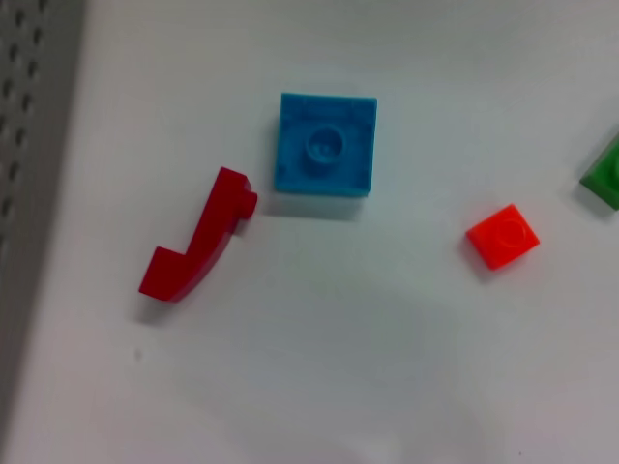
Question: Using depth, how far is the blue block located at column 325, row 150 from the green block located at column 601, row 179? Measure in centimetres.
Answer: Close to 8.9 cm.

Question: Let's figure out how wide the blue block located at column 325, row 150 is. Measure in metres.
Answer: Approximately 0.031 m.

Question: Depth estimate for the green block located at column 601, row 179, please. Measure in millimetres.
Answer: It's about 191 mm away.

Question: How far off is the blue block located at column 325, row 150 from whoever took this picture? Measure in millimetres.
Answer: Looks like 193 mm.

